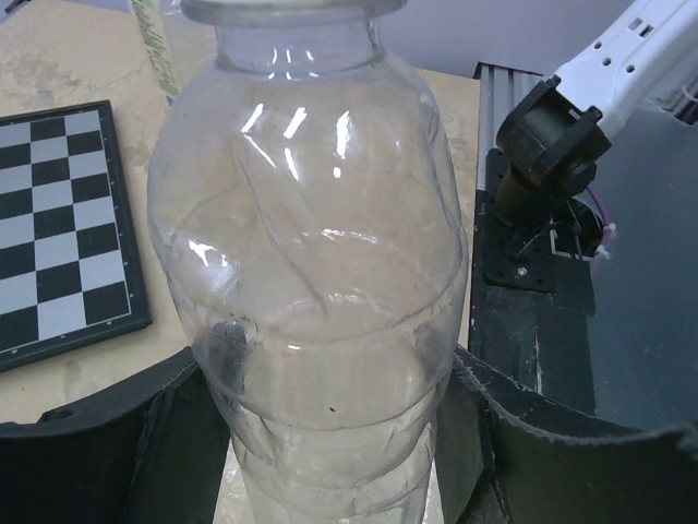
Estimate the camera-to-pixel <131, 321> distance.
Approximately 0.358 m
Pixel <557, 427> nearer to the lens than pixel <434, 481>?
Yes
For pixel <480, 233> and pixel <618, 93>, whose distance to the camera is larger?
Pixel <480, 233>
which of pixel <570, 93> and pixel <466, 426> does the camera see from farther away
Pixel <570, 93>
